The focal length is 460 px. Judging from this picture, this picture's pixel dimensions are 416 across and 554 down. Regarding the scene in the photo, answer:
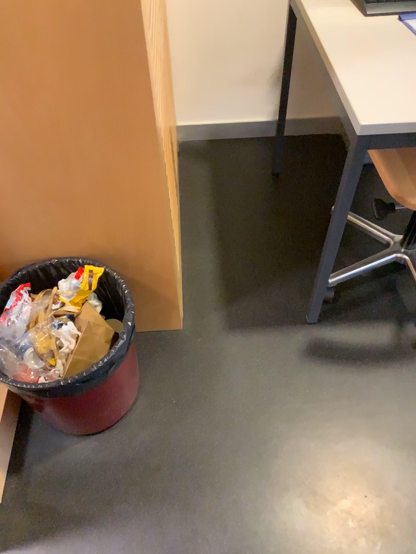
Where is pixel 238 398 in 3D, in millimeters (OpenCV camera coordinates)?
(90, 366, 1324)

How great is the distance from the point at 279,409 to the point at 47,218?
805mm

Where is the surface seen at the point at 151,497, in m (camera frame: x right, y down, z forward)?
(-0.14, 0.57, 1.16)

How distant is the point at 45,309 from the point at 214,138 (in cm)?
128

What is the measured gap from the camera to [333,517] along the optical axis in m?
1.12

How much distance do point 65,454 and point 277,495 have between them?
0.57m

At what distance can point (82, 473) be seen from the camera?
1200mm

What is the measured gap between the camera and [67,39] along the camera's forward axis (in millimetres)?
774

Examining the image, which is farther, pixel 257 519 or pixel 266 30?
pixel 266 30

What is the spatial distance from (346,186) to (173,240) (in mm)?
445

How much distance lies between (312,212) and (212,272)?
0.50 m

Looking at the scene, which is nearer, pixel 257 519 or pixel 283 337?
pixel 257 519

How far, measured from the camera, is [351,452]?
4.00 feet

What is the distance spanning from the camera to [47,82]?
2.72ft

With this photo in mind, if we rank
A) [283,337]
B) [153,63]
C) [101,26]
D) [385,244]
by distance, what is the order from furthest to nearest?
[385,244] → [283,337] → [153,63] → [101,26]

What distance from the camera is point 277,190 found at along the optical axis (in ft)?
6.22

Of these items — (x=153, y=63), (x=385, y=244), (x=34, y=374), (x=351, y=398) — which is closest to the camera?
(x=153, y=63)

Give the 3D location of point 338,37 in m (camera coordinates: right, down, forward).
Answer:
(0.33, -0.59, 1.16)

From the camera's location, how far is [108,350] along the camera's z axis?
1.12 metres

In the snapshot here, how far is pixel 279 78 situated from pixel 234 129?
18.3 inches

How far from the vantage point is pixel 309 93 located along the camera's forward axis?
197cm

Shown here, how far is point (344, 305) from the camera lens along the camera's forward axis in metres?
1.52

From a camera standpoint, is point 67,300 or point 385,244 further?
point 385,244
